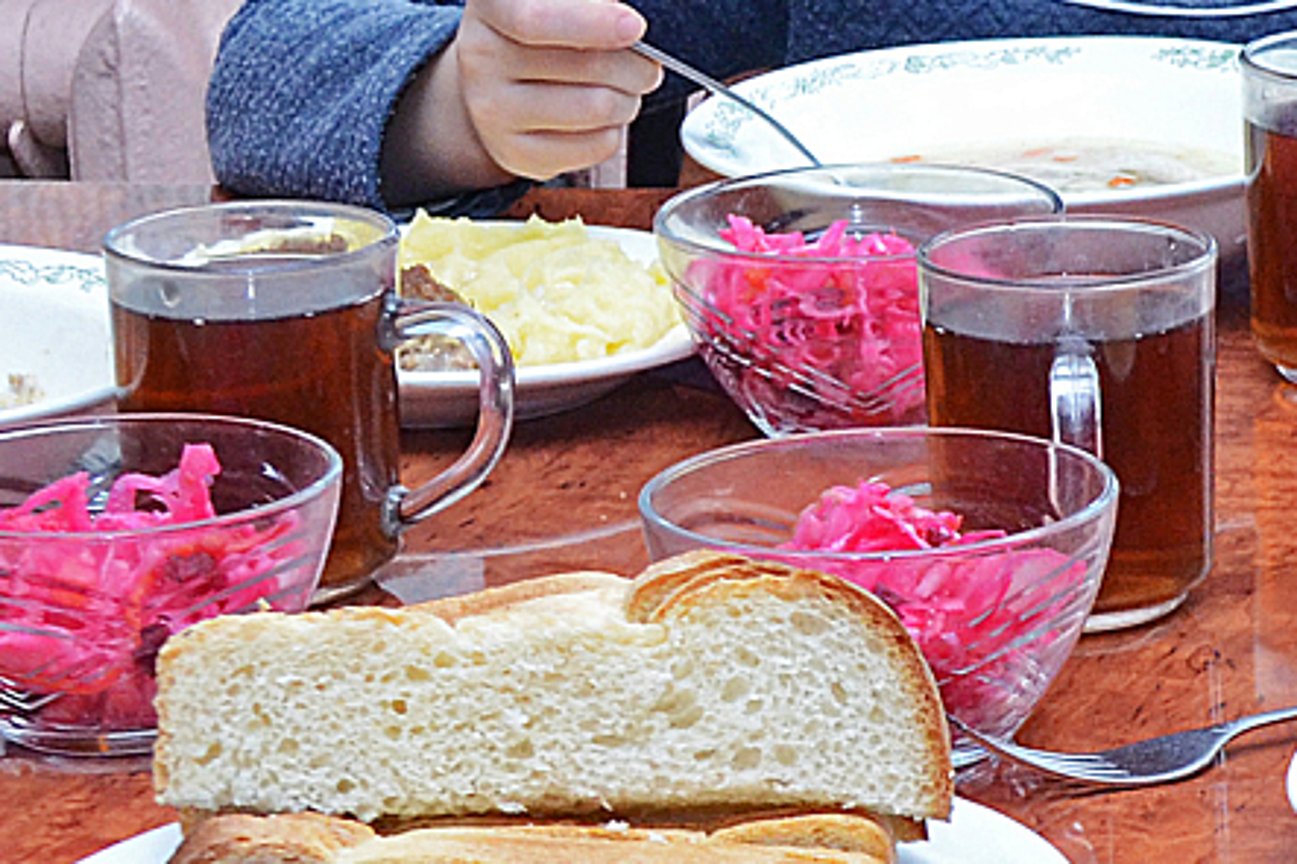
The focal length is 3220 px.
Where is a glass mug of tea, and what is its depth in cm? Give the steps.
Location: (1090, 373)
Edges: (1008, 224), (1201, 578)
Size in pixels = √((1201 - 1008)² + (578 - 224)²) = 403 px
Physical size ≈ 9.0 cm
Distance = focal length × physical size / size in pixels = 3220 × 9.0 / 403 = 71.9 cm
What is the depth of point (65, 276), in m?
0.918
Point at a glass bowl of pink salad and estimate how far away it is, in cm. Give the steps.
Location: (920, 540)
Edges: (657, 475), (1096, 587)
Size in pixels = √((1096 - 657)² + (587 - 475)²) = 453 px
Physical size ≈ 9.4 cm
Distance = focal length × physical size / size in pixels = 3220 × 9.4 / 453 = 66.8 cm
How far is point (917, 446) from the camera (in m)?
0.696
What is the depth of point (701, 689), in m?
0.587
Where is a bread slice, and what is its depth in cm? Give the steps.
Location: (563, 701)
Edges: (159, 713), (938, 695)
Size in pixels = √((938 - 159)² + (713 - 695)²) = 779 px
Physical size ≈ 14.2 cm
Distance = focal length × physical size / size in pixels = 3220 × 14.2 / 779 = 58.7 cm
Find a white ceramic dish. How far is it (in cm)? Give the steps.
Location: (1005, 112)
Edges: (689, 112), (1239, 124)
Size in pixels = √((1239 - 689)² + (124 - 112)²) = 550 px
Physical size ≈ 18.9 cm
Distance = focal length × physical size / size in pixels = 3220 × 18.9 / 550 = 110.7 cm
